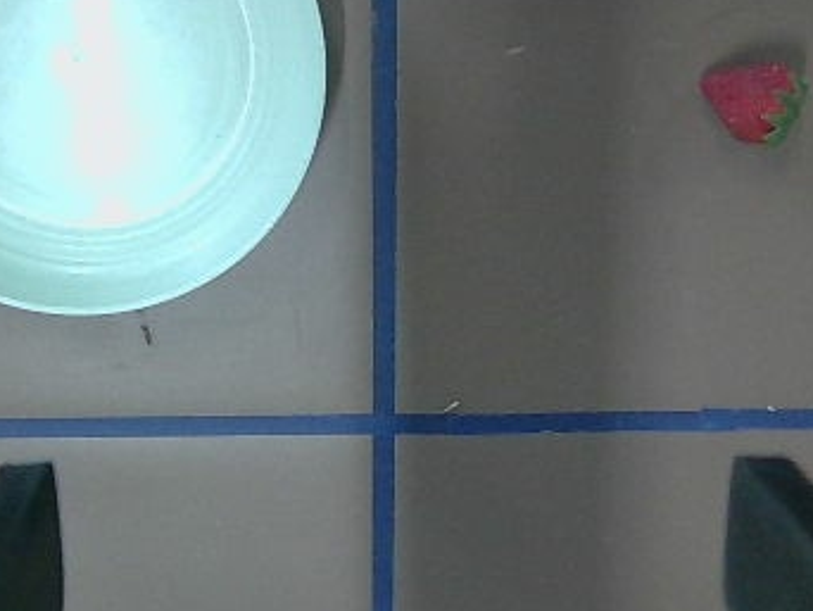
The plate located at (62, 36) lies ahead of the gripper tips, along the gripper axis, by 11.1 in.
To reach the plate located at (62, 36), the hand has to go left.
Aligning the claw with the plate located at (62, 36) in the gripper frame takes 4.5 in to the left and 1.9 in up.
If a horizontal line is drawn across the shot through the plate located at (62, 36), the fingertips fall below it.
